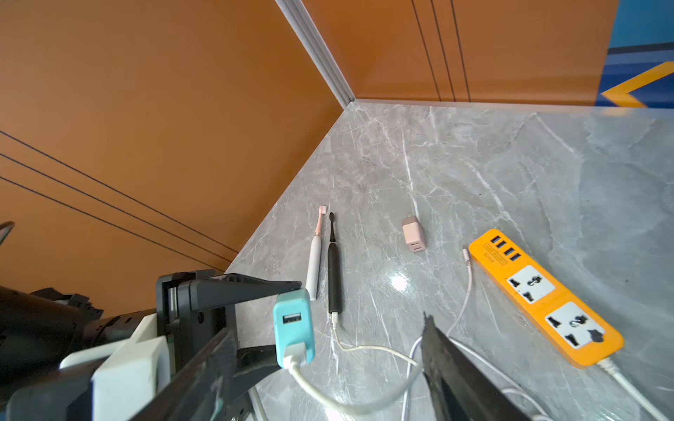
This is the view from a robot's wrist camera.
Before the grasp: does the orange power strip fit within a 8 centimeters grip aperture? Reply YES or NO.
YES.
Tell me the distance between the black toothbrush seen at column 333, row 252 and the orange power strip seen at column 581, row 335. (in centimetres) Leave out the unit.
36.6
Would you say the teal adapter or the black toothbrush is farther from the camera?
black toothbrush
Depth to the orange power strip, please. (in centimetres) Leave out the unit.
24.8
